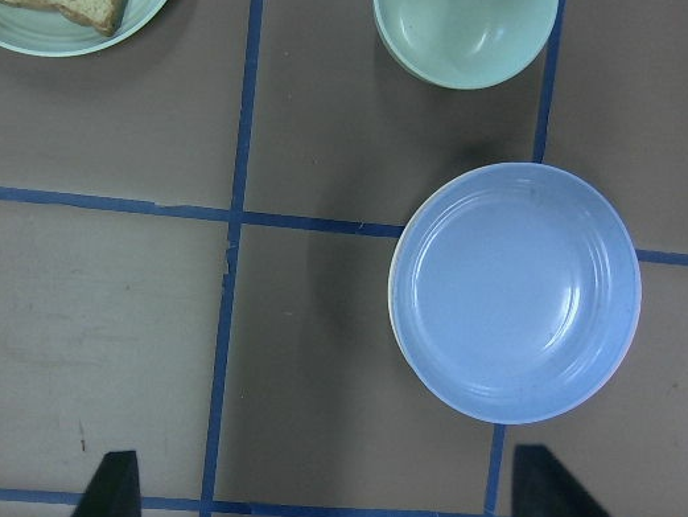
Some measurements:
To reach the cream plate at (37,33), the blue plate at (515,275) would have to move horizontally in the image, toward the left.
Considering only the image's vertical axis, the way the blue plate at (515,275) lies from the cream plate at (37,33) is down.
